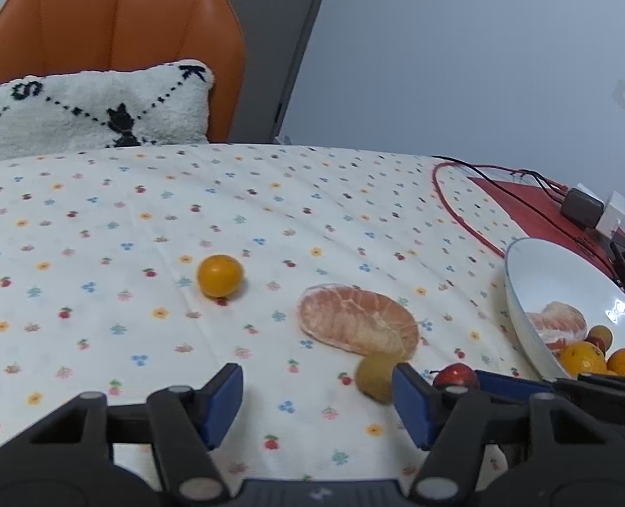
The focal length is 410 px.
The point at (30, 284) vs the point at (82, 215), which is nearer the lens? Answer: point at (30, 284)
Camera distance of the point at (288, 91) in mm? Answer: 1835
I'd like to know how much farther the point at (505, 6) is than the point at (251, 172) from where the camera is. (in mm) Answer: 508
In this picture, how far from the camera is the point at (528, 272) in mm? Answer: 310
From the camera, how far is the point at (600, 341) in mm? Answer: 257
